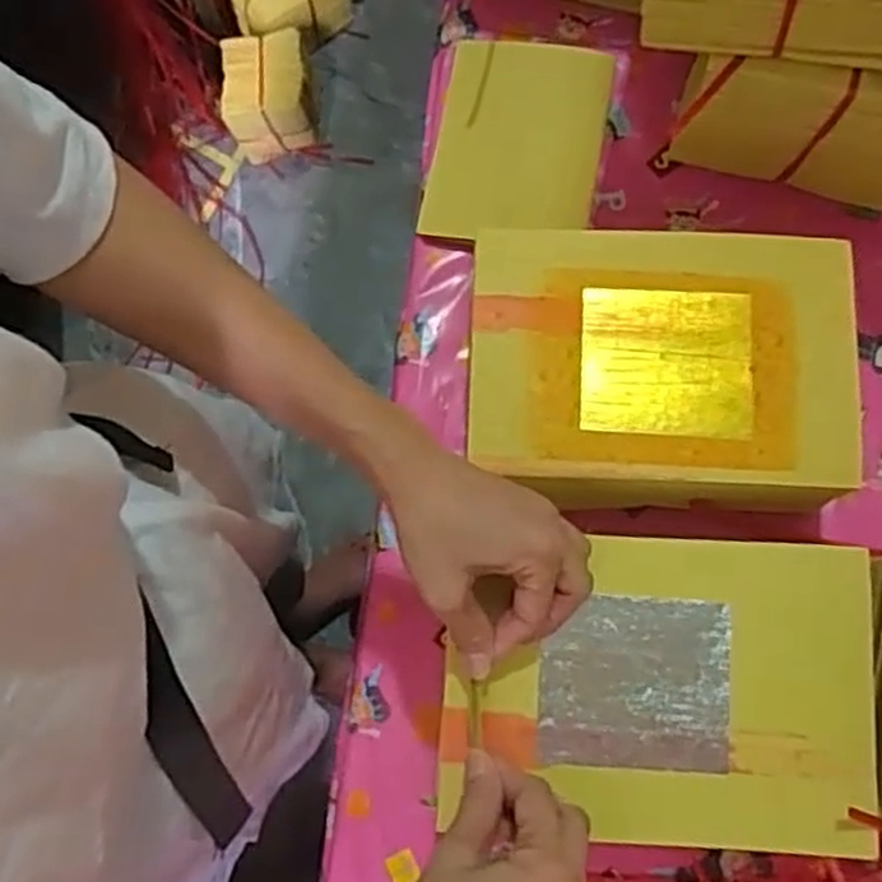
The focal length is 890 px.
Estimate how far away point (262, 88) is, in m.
1.37
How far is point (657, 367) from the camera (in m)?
0.53
